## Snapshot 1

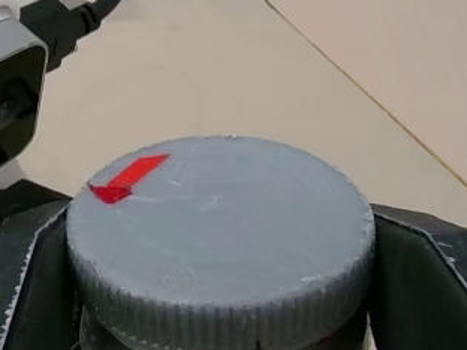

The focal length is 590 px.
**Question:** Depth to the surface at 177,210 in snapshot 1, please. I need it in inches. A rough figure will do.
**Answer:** 4 inches

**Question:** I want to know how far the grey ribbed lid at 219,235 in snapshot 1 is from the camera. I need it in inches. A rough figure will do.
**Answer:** 3 inches

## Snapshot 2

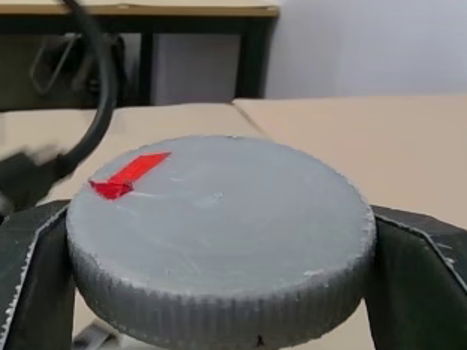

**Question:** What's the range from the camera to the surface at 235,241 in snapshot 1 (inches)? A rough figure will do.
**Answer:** 3 inches

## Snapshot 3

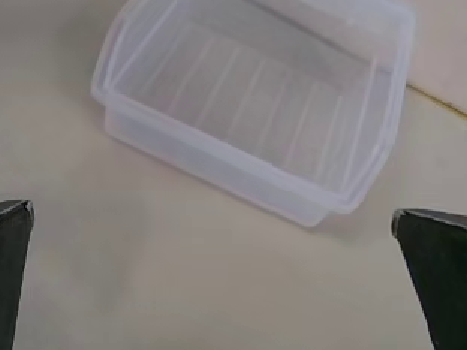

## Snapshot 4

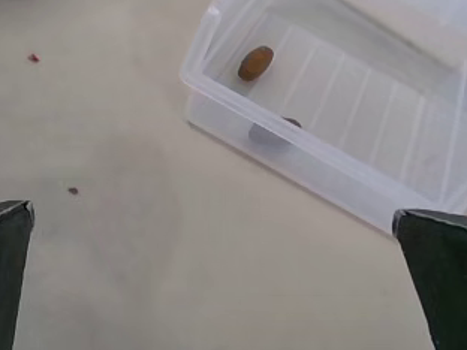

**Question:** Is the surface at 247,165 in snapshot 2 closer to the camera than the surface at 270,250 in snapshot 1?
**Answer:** No

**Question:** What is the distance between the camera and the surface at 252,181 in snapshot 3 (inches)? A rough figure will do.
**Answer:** 8 inches

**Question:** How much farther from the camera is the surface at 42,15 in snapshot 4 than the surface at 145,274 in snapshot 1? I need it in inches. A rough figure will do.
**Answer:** 5 inches

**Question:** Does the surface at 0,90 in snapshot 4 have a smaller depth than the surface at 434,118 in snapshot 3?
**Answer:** Yes

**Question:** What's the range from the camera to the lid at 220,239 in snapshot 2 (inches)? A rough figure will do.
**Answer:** 3 inches

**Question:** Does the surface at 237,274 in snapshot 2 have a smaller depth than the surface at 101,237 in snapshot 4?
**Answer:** Yes

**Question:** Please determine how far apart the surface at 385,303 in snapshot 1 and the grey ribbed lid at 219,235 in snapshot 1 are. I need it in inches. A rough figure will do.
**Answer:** 1 inch

